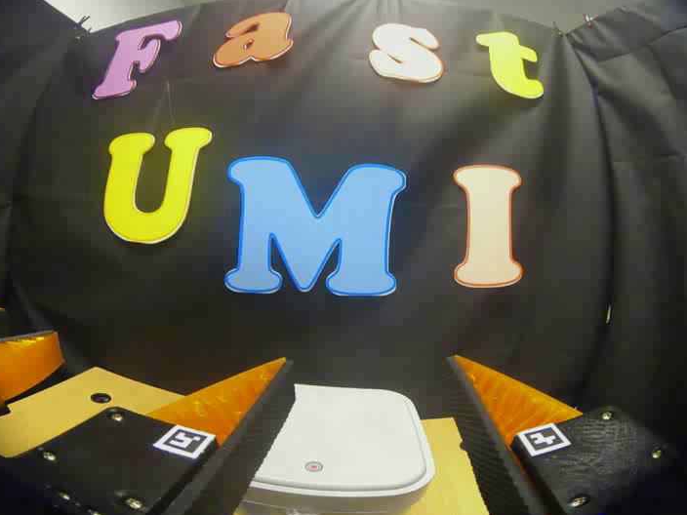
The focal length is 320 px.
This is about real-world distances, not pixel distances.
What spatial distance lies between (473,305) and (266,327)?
1.448ft

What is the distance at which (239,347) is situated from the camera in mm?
614

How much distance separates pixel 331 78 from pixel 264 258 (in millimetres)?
460

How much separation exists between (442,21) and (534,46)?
321 millimetres

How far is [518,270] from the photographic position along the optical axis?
2.078ft

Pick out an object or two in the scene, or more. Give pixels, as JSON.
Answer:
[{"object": "pale wooden counter", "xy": [48, 409]}, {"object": "white garbage bin", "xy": [341, 449]}]

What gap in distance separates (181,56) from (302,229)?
2.019 feet

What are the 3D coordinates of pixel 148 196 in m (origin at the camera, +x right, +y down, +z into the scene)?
(-0.428, -0.138, 0.574)

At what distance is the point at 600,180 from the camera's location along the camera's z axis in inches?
24.15

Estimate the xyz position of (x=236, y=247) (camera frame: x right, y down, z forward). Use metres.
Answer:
(-0.210, -0.020, 0.589)

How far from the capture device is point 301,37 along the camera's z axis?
56.9 centimetres

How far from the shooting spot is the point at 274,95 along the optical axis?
574 millimetres

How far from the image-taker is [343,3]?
0.56m

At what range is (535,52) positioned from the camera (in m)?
0.61

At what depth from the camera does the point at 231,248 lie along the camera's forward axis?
1.935 feet
